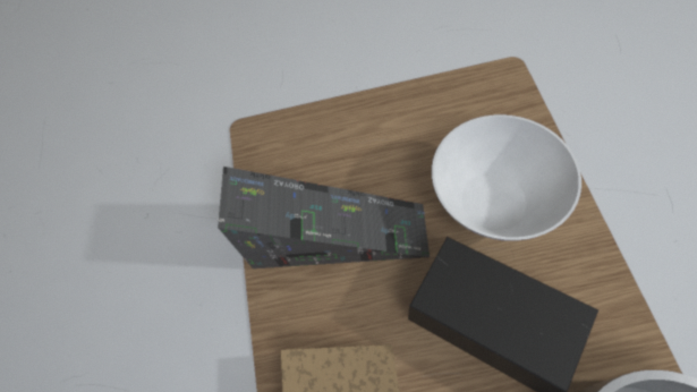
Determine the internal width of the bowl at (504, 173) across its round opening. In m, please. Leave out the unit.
0.088
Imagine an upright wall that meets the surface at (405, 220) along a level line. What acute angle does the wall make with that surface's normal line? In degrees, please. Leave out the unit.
31
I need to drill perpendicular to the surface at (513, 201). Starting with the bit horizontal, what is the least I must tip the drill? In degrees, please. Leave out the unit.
90
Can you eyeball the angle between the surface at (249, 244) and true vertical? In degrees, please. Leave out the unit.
0
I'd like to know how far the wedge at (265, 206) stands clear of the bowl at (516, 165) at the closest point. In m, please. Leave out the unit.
0.025
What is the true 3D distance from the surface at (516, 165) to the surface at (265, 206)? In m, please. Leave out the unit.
0.180
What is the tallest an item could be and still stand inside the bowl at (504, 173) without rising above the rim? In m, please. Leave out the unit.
0.039
